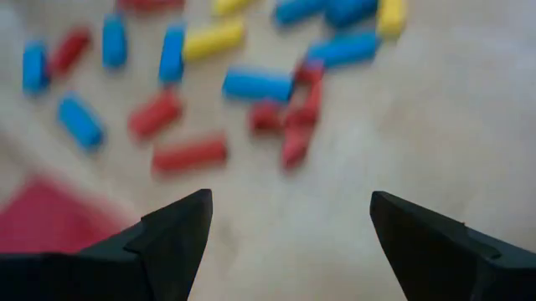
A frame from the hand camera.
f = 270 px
Input: gripper aperture needed for the yellow block at pixel [213, 40]? In m, please.
Output: Roughly 0.034 meters.
Input: The blue block at pixel [79, 119] — how wide is it in reality? In m, please.
Output: Roughly 0.034 meters.
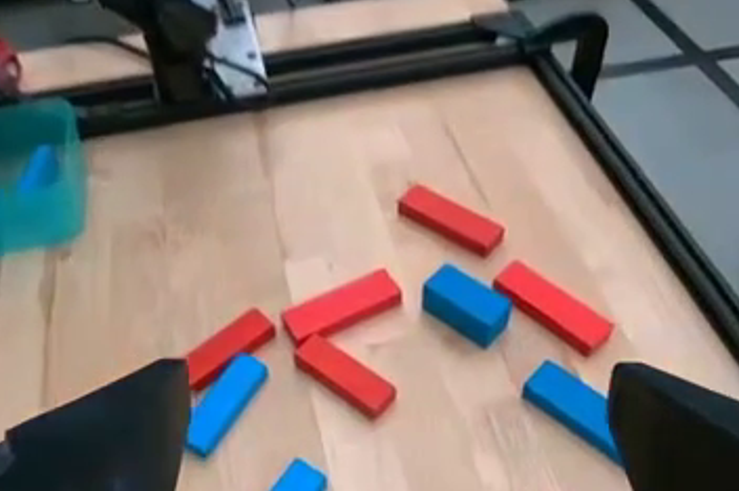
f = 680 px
Input: gripper aperture needed for the blue rectangular block at pixel [462, 303]? In m, please.
Output: Roughly 0.039 meters.
